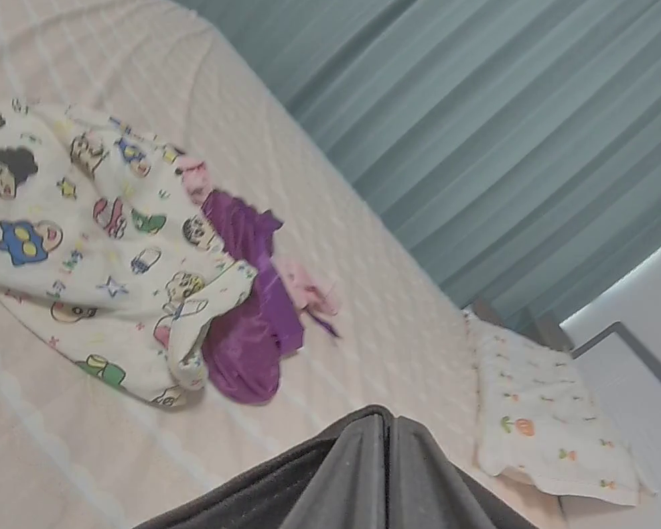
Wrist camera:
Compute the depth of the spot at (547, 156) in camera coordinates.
I'd estimate 124.7 centimeters.
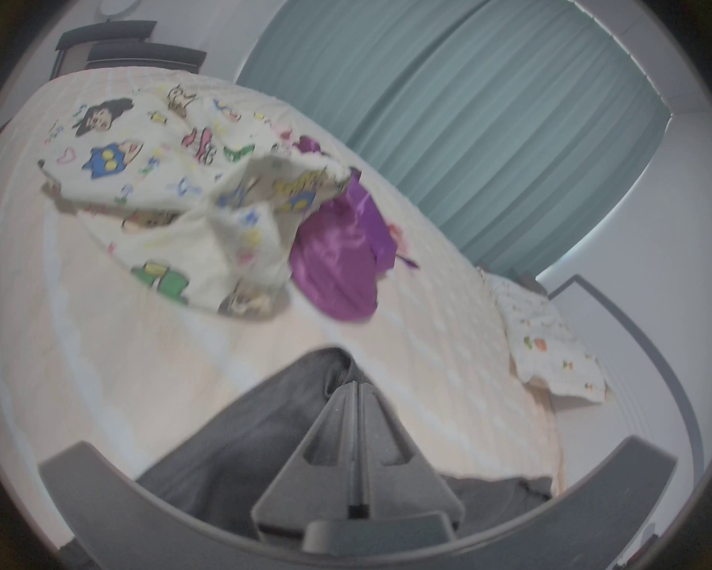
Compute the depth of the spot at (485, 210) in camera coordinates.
I'd estimate 109.7 centimeters.
